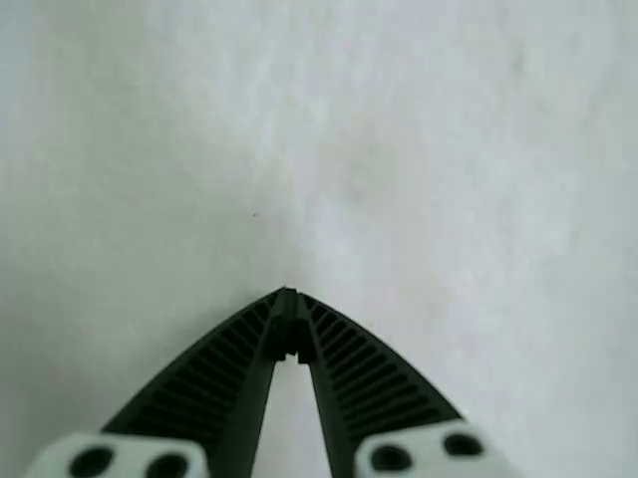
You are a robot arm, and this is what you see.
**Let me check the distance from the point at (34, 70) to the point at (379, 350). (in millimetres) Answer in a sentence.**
The segment joining the point at (34, 70) and the point at (379, 350) has a length of 133 millimetres.

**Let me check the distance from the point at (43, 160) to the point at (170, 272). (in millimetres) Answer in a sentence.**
The segment joining the point at (43, 160) and the point at (170, 272) has a length of 53 millimetres.

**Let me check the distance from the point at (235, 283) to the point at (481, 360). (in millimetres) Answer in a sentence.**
The segment joining the point at (235, 283) and the point at (481, 360) has a length of 76 millimetres.

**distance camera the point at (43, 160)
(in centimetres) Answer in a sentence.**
In this image, the depth of the point at (43, 160) is roughly 14.1 centimetres.

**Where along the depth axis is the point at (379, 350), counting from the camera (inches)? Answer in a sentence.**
The camera is separated from the point at (379, 350) by 4.0 inches.

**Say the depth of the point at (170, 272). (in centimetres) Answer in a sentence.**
From where the picture was taken, the point at (170, 272) is about 13.9 centimetres away.

